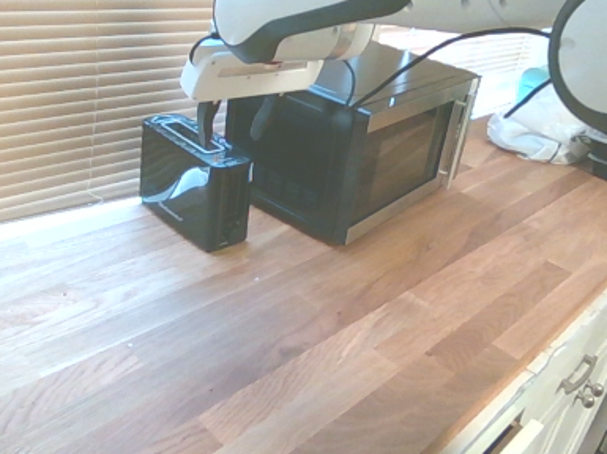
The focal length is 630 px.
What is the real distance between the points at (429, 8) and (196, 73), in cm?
35.2
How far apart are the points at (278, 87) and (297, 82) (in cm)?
3.1
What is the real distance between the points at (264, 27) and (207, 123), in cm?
27.7
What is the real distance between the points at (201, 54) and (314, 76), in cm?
18.7
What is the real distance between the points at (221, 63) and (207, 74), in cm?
2.2
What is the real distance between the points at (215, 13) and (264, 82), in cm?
20.5
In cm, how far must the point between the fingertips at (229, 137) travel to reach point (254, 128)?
4.2
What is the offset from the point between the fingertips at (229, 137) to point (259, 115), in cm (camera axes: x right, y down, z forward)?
4.3, -3.2, 0.2
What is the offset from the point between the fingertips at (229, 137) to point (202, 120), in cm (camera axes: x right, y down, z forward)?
-2.7, -1.9, -6.0
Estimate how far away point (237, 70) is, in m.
0.794
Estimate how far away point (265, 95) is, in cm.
89.7
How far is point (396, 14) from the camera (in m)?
0.515
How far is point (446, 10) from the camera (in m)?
0.499
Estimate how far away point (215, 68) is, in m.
0.765
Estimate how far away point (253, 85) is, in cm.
83.0
